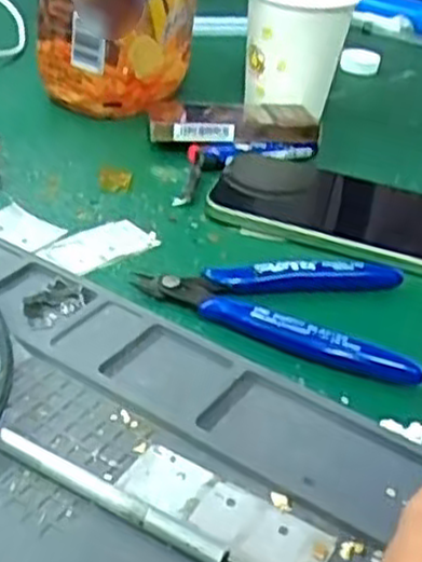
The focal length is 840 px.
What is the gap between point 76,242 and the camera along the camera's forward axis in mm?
402

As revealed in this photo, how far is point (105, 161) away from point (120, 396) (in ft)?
0.705

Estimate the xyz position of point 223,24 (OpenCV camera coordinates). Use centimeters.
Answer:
(1.1, -22.1, 71.8)

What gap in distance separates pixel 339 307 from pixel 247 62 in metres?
0.228

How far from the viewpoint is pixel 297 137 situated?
0.503 meters

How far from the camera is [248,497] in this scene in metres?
0.280

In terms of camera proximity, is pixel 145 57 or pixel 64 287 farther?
pixel 145 57

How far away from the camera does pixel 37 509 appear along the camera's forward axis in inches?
10.42

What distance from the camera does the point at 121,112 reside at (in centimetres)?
53.4

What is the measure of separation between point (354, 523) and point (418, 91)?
0.486m

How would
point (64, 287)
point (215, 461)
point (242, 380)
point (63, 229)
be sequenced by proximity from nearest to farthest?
1. point (215, 461)
2. point (242, 380)
3. point (64, 287)
4. point (63, 229)

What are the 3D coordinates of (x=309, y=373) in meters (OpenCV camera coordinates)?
(0.039, 0.037, 0.345)

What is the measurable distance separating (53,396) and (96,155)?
0.219 meters

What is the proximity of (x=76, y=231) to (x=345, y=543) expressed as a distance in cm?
21.1

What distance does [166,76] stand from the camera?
545 millimetres

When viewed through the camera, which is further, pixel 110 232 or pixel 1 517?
pixel 110 232

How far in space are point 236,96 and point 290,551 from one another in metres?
0.379

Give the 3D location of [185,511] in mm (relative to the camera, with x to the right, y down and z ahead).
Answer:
(-9, 74, 271)

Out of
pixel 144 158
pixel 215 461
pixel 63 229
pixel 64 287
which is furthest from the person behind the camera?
pixel 144 158

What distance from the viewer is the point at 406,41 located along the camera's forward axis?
759 mm

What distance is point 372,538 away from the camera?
0.886 feet

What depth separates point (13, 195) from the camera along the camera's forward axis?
17.19 inches

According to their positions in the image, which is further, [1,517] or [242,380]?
[242,380]
